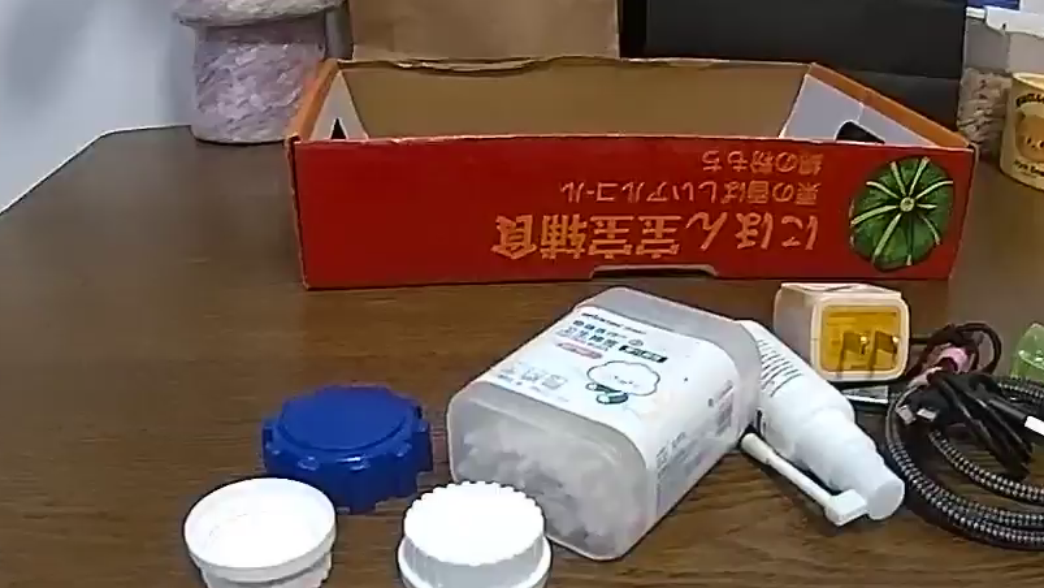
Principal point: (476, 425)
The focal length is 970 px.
Prompt: pos of the blue lid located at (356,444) relative to cam, x right, y down, z forward, in cm
Response: (-3.2, 1.2, 28.8)

